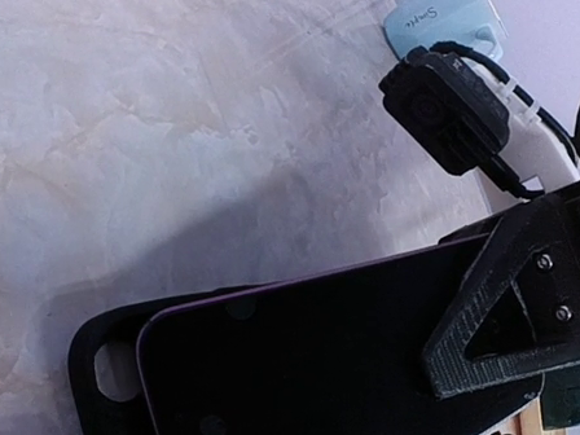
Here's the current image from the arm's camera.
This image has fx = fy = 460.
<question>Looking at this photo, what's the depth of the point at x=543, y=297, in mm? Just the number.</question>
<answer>150</answer>
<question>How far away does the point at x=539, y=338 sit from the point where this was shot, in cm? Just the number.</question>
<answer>15</answer>
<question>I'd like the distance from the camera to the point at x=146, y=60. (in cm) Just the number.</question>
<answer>16</answer>
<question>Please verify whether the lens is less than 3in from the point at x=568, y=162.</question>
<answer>no</answer>
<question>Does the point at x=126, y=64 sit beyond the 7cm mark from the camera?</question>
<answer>yes</answer>
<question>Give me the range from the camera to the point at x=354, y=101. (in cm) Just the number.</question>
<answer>30</answer>
